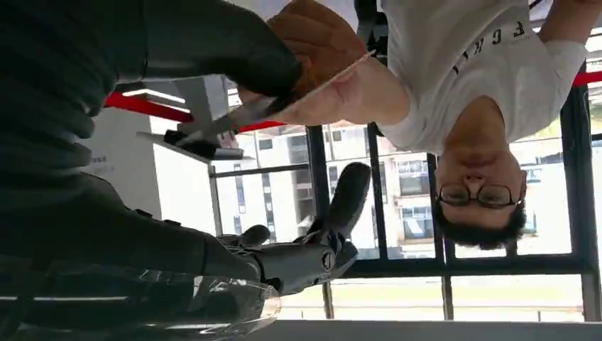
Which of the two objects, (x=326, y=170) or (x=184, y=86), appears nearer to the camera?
(x=184, y=86)

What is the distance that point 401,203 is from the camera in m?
3.473

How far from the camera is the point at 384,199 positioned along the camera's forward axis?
3.504 meters

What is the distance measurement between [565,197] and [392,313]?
227.6 centimetres

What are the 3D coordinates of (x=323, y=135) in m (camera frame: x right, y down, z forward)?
(0.252, -0.430, 3.536)

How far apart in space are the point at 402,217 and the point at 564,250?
166.7 cm

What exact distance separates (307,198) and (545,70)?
9.839 feet

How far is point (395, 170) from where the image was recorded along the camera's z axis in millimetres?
3453

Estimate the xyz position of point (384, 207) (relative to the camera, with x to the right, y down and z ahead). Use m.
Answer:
(0.949, 0.393, 3.514)

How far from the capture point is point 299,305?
4.037 metres

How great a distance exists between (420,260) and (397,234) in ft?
1.323

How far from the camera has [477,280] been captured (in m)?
3.530

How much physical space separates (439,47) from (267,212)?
3185 mm

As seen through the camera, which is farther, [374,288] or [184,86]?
[374,288]

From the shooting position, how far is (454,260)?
3.452m

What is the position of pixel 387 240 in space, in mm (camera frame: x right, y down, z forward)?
(1001, 784, 3549)

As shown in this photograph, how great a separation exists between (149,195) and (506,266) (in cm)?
374.1

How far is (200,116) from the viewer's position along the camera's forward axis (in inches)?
46.95

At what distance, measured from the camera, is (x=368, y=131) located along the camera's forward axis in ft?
11.326

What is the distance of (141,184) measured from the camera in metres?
2.731
